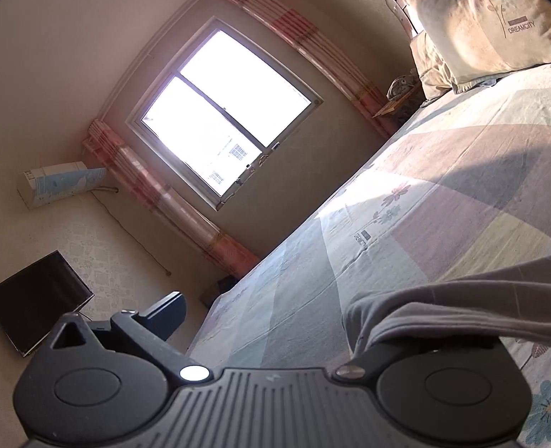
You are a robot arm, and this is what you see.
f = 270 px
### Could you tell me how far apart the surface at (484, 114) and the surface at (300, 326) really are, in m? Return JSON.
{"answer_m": 0.78}

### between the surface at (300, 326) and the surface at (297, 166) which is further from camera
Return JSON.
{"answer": "surface at (297, 166)"}

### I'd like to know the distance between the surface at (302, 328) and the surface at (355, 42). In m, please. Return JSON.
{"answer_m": 2.35}

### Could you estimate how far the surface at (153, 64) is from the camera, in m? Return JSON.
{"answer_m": 2.14}

